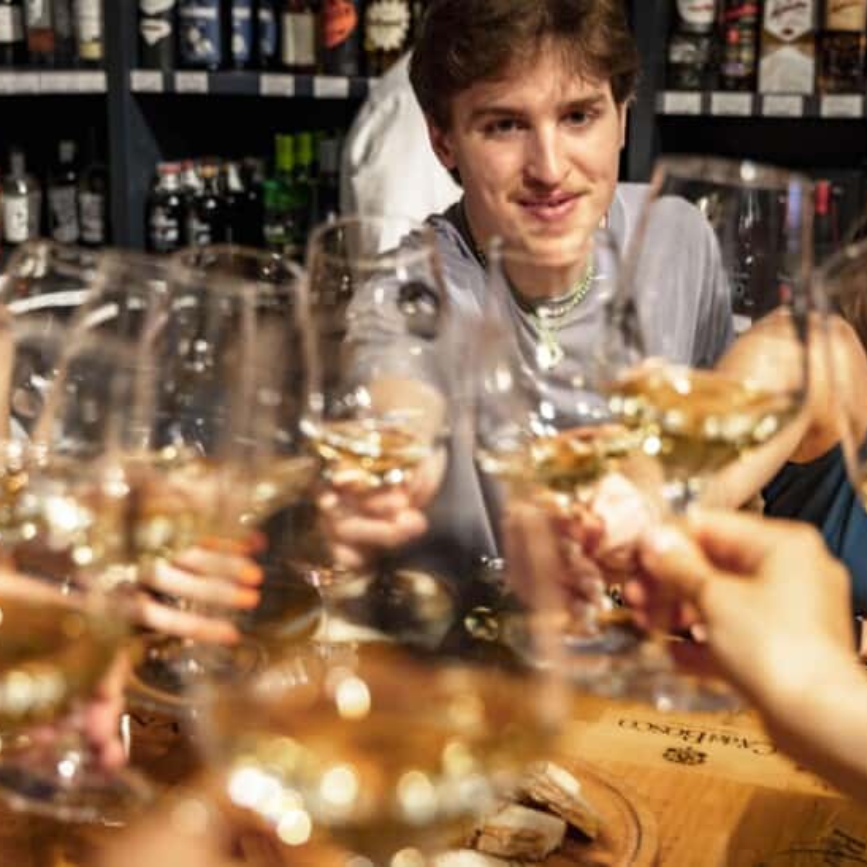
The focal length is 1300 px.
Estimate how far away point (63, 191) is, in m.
3.346
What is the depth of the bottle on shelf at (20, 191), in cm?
327.5
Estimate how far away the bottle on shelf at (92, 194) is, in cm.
335.4
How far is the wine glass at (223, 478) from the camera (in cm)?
83.3
